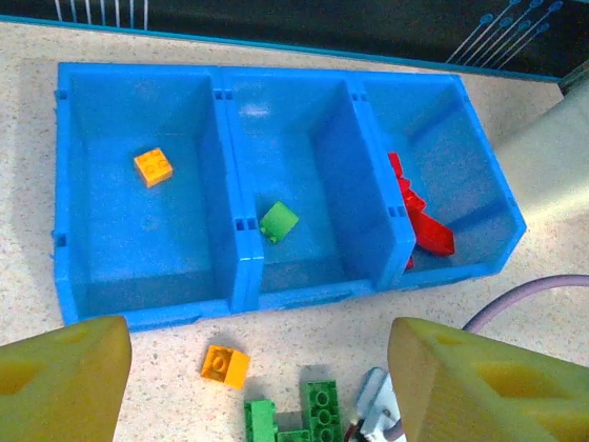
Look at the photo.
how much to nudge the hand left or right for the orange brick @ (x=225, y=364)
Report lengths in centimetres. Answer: 3.0 to the left
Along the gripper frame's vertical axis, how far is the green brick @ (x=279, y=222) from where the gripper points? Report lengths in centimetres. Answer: 16.7 down
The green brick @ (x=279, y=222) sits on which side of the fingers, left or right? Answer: right
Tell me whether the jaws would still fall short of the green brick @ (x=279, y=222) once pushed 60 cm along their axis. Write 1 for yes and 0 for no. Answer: 0
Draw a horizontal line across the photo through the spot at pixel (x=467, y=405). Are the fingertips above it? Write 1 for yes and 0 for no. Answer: 1
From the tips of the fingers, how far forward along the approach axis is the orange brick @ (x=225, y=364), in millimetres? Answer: 201
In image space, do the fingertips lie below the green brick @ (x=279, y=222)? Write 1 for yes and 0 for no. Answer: 1
